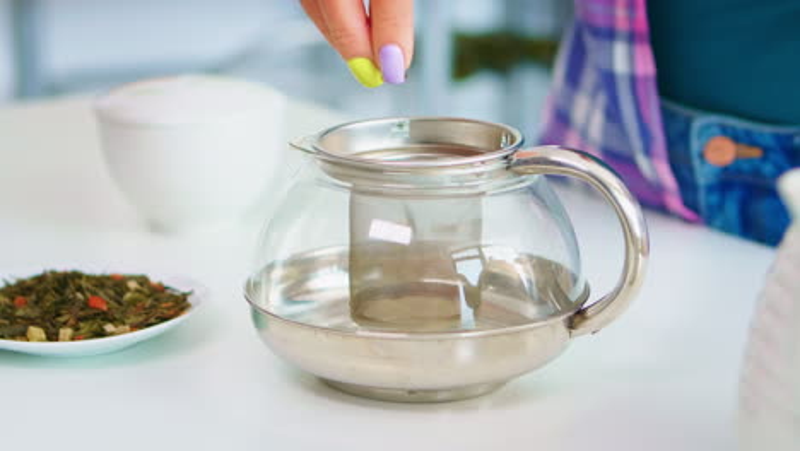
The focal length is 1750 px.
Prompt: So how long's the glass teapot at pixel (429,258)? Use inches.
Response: That's around 7.0in.

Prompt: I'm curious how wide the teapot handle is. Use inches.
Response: Close to 2.2in.

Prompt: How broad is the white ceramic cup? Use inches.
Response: Roughly 4.4in.

